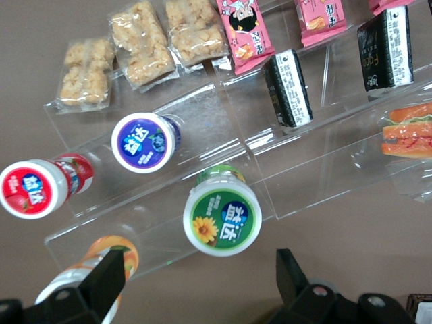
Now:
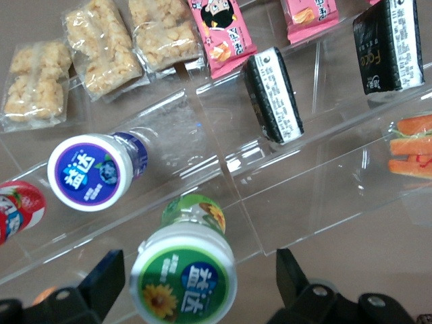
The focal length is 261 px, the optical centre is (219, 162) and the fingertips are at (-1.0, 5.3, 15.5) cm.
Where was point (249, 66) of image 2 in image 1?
[270, 63]
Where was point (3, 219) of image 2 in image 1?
[69, 179]
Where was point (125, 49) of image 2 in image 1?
[163, 47]
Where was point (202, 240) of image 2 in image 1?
[237, 186]
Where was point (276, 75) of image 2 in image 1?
[292, 72]
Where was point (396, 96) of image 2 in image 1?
[390, 92]
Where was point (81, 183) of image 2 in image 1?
[137, 150]
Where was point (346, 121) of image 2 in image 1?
[348, 111]
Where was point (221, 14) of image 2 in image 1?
[246, 20]
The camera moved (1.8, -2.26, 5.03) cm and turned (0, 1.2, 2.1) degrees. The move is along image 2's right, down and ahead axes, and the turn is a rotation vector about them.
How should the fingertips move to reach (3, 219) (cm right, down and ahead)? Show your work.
Same point in image 1: (69, 179)
Lens distortion: small
With the camera's turn undone = (69, 179) rotated by (0, -1.2, -2.1) degrees = (62, 185)
Shift in x = 62 - 3 = 59 px
Pixels from centre = 62 - 219 = -157 px
Depth = (focal length × move right - pixels from centre × move ahead) / shift = (261 × 1.8 - (-157) × 5.03) / 59 = (469.8 - (-789.71)) / 59 = 1259.51 / 59 = 21.3 cm
Right of the camera ≈ -17.8 cm
Down from the camera ≈ 4.7 cm
Offset = (right, down, depth) - fingertips = (-17.8, 4.7, 21.3) - (-1.0, 5.3, 15.5) = (-16.8, -0.6, 5.8) cm
Between the fingers? no
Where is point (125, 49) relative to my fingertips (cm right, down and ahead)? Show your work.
Same point in image 1: (163, 47)
Lens distortion: small
With the camera's turn undone = (163, 47) rotated by (0, -1.2, -2.1) degrees = (153, 49)
Shift in x = 153 - 125 = 28 px
Pixels from centre = 153 - 219 = -66 px
Depth = (focal length × move right - pixels from centre × move ahead) / shift = (261 × 1.8 - (-66) × 5.03) / 28 = (469.8 - (-331.98)) / 28 = 801.78 / 28 = 28.6 cm
Right of the camera ≈ -10.4 cm
Down from the camera ≈ -12.5 cm
Offset = (right, down, depth) - fingertips = (-10.4, -12.5, 28.6) - (-1.0, 5.3, 15.5) = (-9.4, -17.8, 13.1) cm
Between the fingers? no
